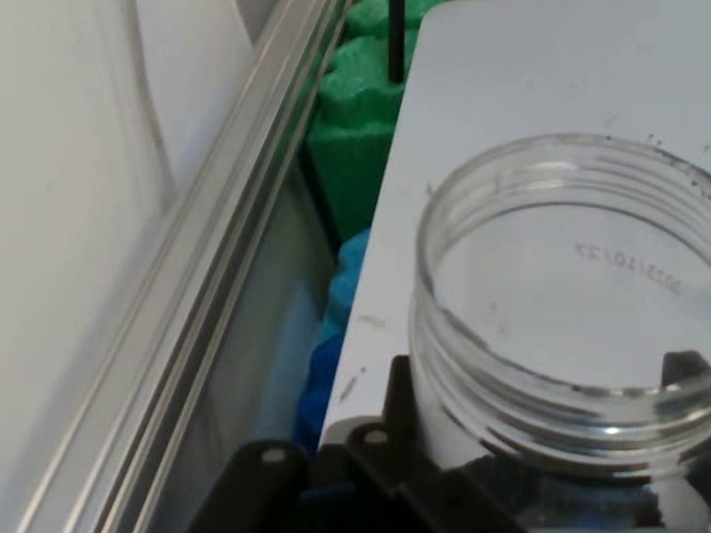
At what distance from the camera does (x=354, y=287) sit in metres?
0.87

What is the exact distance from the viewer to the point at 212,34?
0.84 m

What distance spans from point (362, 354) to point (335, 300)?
1.172 ft

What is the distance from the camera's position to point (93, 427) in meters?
0.55

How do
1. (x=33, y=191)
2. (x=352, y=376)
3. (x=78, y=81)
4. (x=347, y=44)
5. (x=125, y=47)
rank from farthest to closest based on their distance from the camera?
(x=347, y=44), (x=125, y=47), (x=78, y=81), (x=33, y=191), (x=352, y=376)

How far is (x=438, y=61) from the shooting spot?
754 mm

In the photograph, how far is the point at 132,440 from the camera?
0.53 metres

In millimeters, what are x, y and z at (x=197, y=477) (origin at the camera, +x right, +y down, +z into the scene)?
(-138, 184, 761)

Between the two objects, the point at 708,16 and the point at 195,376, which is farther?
the point at 708,16

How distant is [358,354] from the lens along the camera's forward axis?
0.52 meters

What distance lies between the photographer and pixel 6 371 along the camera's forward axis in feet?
1.80

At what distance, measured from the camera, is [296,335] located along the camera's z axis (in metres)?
1.00

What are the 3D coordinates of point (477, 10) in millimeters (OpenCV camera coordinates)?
(115, -244, 806)

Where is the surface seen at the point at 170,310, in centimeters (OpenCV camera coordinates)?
(-12.8, 3.0, 60.0)

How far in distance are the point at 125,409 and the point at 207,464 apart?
0.814ft

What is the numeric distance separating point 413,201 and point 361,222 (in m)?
0.35

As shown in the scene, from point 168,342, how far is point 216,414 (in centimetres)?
24.1

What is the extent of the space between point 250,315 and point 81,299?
0.28 meters

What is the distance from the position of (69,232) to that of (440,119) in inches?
11.60

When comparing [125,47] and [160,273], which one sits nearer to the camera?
[160,273]

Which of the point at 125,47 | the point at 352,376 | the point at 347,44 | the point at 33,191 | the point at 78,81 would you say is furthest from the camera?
the point at 347,44

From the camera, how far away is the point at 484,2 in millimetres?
815

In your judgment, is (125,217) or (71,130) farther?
(125,217)
